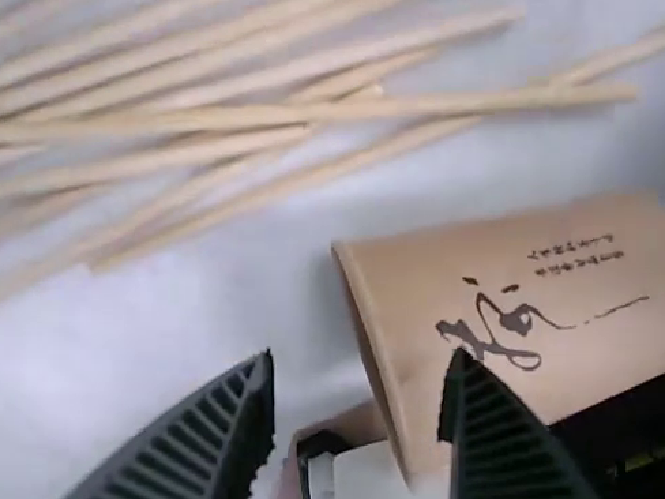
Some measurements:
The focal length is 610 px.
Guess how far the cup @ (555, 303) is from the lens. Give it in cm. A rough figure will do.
16 centimetres

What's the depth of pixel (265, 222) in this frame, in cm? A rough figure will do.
19 centimetres

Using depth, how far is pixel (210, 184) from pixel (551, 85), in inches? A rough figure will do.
4 inches

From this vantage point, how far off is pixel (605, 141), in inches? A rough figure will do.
7 inches

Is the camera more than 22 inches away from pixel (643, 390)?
nope

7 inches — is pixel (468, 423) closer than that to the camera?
yep

